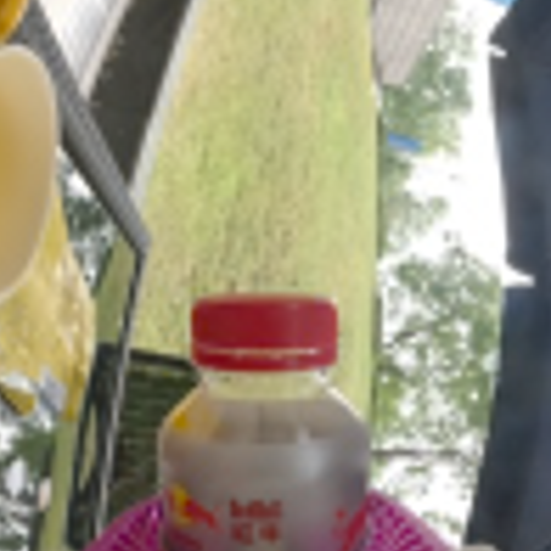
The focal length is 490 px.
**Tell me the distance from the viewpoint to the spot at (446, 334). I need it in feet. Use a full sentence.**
The distance between the lens and the spot at (446, 334) is 16.9 ft.

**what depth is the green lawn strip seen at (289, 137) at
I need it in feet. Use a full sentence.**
Seen from the camera, the green lawn strip seen at (289, 137) lies at a depth of 13.7 ft.

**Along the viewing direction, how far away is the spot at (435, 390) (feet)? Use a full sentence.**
The camera sees the spot at (435, 390) at a depth of 16.4 ft.

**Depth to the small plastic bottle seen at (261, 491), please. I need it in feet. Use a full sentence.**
Judging by eye, the small plastic bottle seen at (261, 491) is 0.3 ft from the camera.

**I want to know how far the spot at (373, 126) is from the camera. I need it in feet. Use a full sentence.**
The image puts the spot at (373, 126) at a depth of 18.9 ft.

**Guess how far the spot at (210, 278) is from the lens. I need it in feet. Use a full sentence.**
Seen from the camera, the spot at (210, 278) lies at a depth of 10.9 ft.

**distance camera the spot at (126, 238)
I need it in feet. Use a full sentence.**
The camera is separated from the spot at (126, 238) by 1.9 ft.

